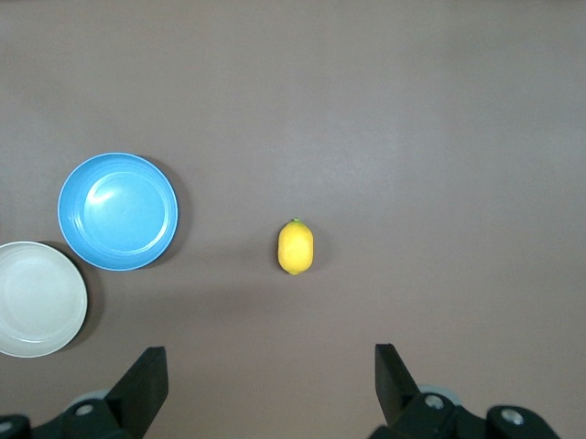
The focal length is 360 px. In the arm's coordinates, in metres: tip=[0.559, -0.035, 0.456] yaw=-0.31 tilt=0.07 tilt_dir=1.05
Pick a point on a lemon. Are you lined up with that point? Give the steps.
Lemon: at (296, 237)
Where the gripper would land: (282, 245)
Error right in the picture ≈ 0.021 m
Error up in the picture ≈ 0.013 m
Picture right, in the arm's axes = (cos(yaw), sin(yaw)) = (cos(-0.31), sin(-0.31)) = (0.952, -0.305)
Picture up, in the arm's axes = (-sin(yaw), cos(yaw)) = (0.305, 0.952)
Move = error right × picture right + error up × picture up = 0.021 × (0.952, -0.305) + 0.013 × (0.305, 0.952) = (0.024, 0.006) m
Target = tip + move = (0.559, -0.035) + (0.024, 0.006) = (0.583, -0.029) m
Distance to move = √(0.024² + 0.006²) = 0.025 m
Lined up (within 0.02 m)? 0.025 ≥ 0.02, so no
